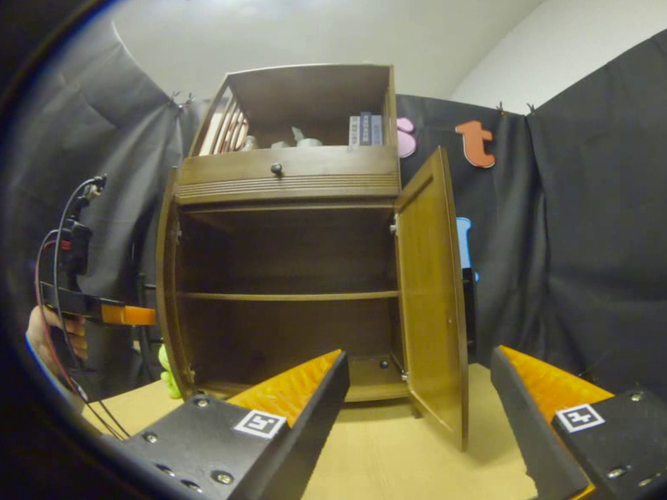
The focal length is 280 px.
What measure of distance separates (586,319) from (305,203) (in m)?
1.07

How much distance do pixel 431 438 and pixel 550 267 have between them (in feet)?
3.01

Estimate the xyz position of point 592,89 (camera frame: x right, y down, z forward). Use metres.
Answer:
(1.023, -0.813, 0.560)

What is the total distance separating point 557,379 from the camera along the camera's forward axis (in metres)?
0.08

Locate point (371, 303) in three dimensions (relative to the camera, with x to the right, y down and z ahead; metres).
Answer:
(0.126, 0.212, 0.928)

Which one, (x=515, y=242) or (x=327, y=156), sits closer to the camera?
(x=327, y=156)

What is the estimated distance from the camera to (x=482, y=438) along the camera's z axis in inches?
15.77

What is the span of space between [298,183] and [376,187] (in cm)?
17.8

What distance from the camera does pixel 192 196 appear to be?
0.62 m

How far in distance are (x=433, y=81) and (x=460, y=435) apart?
2.79 meters

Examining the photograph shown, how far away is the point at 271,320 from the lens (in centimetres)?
92.2

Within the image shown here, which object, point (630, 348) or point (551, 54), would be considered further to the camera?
point (551, 54)

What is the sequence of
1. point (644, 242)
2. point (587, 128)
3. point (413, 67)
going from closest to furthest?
1. point (644, 242)
2. point (587, 128)
3. point (413, 67)

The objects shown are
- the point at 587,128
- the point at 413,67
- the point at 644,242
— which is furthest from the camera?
the point at 413,67

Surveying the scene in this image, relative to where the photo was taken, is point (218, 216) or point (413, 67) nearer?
point (218, 216)

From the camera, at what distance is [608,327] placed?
0.55 metres

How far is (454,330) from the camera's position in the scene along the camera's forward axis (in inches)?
12.17

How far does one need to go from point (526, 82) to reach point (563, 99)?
455 mm

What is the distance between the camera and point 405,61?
5.849 feet

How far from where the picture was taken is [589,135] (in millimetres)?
636

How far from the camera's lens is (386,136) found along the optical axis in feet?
2.58

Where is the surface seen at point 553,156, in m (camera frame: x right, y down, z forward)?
(0.944, -0.484, 0.852)

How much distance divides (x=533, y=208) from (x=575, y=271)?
0.37 metres
